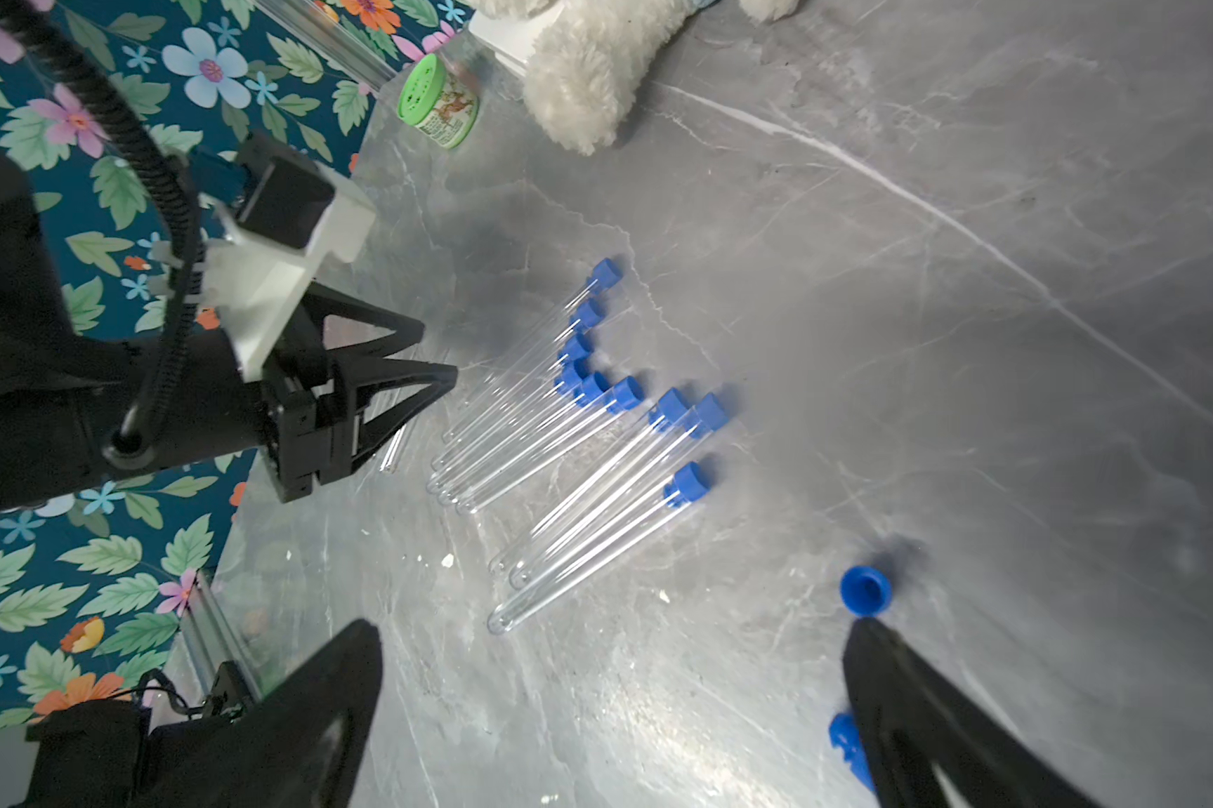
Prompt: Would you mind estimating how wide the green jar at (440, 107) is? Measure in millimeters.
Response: approximately 75 millimeters

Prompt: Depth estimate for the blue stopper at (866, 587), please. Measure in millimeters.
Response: approximately 169 millimeters

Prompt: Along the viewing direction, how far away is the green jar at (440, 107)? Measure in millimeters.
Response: approximately 461 millimeters

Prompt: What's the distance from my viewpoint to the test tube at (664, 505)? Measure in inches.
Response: approximately 9.2 inches

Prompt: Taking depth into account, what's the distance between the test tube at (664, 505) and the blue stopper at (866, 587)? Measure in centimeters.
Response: approximately 9.1 centimeters

